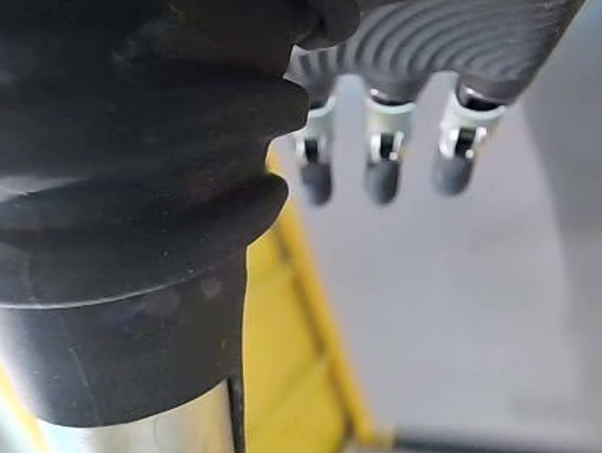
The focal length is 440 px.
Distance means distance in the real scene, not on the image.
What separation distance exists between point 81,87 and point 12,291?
0.084 feet

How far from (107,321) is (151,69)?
34 millimetres

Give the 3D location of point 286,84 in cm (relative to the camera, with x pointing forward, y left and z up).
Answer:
(6.5, 0.2, 2.0)

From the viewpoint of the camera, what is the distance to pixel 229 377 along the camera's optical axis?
0.256 feet

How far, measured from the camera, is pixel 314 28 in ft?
0.21

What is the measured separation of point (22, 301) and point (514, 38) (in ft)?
0.31

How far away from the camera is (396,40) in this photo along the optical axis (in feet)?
0.29

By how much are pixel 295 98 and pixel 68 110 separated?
0.101ft

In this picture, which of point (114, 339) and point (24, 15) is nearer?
point (24, 15)

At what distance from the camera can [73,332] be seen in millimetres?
62

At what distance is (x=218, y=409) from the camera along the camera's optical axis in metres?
0.08

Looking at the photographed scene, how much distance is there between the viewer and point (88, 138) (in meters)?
0.05

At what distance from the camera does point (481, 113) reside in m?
0.14

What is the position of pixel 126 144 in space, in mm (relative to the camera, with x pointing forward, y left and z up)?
(49, 18, 9)

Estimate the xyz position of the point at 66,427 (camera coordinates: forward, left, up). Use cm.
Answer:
(7.1, 3.7, -3.2)

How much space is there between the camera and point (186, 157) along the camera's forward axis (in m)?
0.05

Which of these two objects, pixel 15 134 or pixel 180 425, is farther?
pixel 180 425

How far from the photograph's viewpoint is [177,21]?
0.05m
